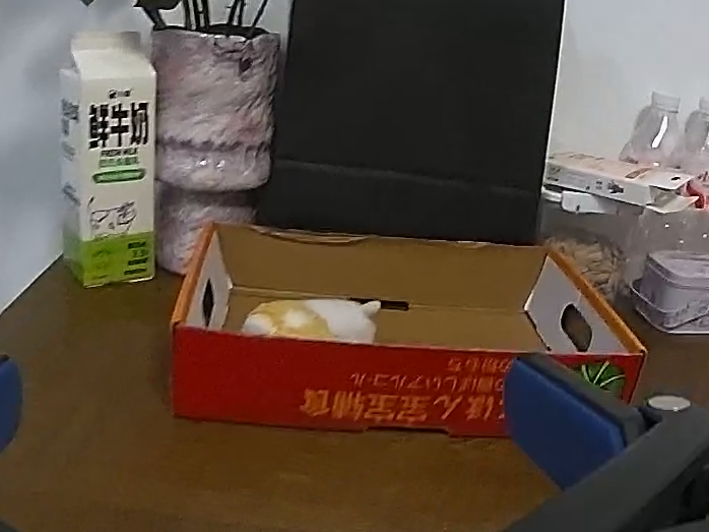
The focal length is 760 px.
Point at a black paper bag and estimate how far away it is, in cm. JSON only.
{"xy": [416, 89], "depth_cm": 68.3}
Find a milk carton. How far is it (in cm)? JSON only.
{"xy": [106, 121], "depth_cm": 66.8}
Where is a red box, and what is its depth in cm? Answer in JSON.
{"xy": [461, 309], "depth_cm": 70.3}
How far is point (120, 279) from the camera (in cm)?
71.2
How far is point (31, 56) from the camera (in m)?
0.833
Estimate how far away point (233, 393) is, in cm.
48.7
